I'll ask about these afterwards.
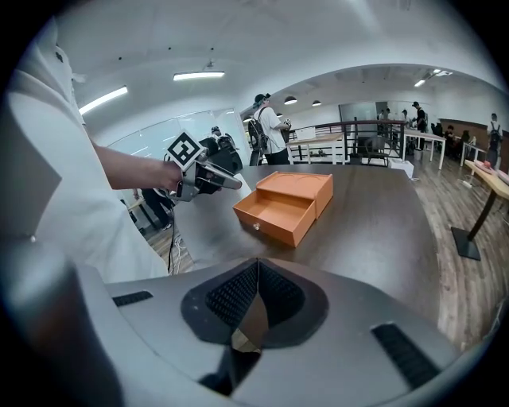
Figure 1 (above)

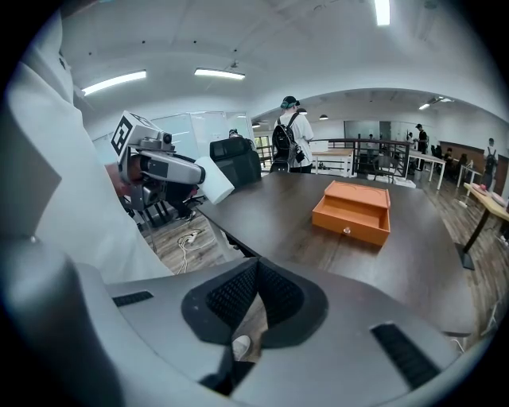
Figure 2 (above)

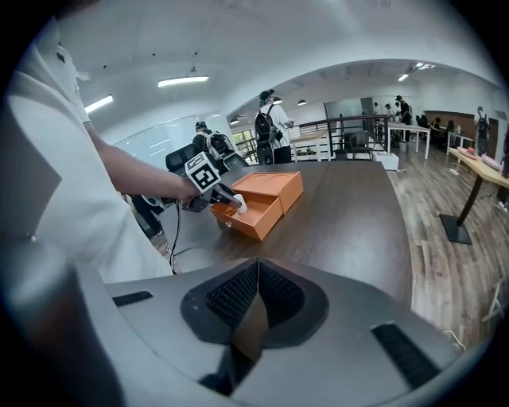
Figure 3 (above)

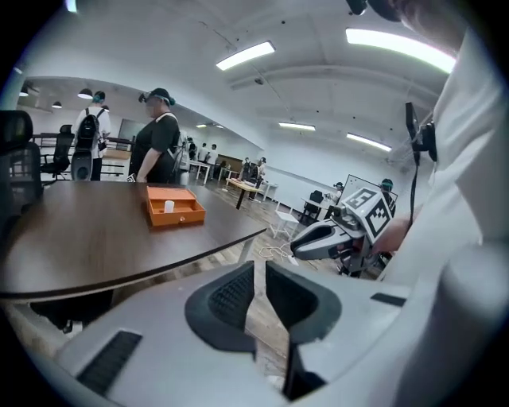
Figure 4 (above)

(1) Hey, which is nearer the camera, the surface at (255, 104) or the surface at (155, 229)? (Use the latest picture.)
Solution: The surface at (155, 229).
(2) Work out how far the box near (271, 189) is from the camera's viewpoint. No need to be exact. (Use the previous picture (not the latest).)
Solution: 38 centimetres.
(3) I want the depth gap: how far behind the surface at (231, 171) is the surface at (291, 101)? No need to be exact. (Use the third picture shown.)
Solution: 260 centimetres.
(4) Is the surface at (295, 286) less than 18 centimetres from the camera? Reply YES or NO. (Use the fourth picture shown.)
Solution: YES.
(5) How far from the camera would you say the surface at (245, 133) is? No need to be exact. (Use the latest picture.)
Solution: 442 centimetres.
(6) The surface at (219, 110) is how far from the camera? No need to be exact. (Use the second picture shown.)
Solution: 321 centimetres.
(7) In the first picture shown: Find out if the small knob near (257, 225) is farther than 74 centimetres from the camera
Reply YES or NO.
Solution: NO.
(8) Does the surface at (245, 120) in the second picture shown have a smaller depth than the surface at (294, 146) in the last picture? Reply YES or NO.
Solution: YES.
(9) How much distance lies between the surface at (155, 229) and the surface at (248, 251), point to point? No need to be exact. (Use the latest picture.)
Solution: 58 centimetres.
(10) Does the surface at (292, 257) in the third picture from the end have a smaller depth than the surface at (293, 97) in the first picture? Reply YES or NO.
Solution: YES.
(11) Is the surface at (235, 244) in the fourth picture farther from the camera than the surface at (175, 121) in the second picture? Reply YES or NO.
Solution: NO.
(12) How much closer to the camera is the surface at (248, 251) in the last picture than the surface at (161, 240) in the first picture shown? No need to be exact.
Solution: 108 centimetres.
